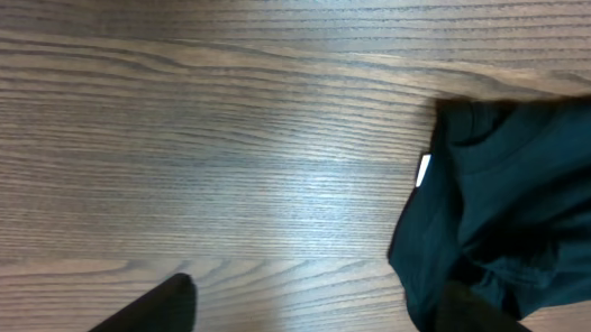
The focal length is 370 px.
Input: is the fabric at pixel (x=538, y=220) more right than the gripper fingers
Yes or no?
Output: Yes.
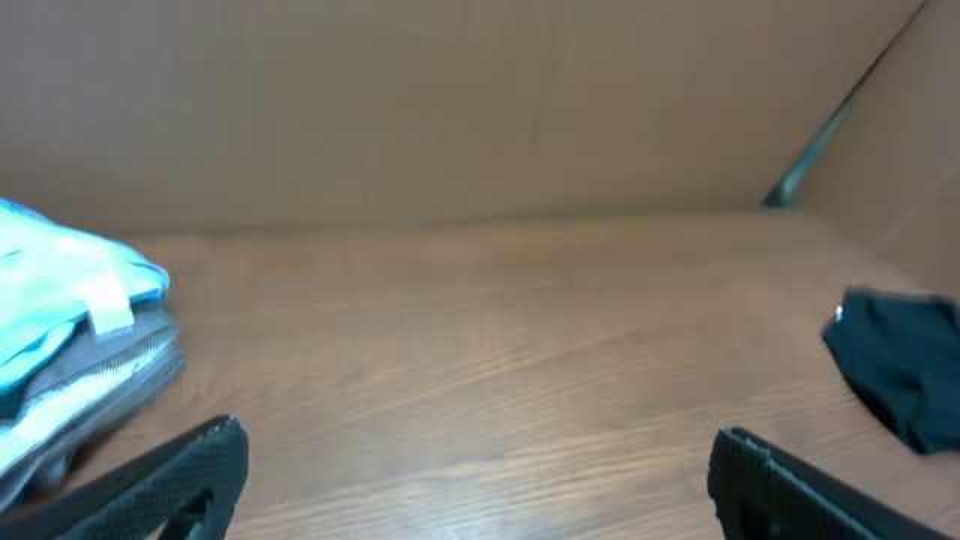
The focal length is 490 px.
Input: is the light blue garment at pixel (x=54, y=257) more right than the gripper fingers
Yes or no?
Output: No.
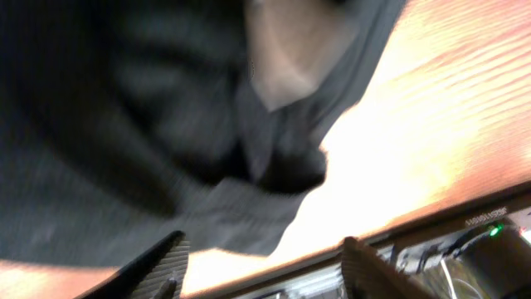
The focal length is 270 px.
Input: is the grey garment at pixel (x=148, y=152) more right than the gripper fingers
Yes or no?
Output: No.
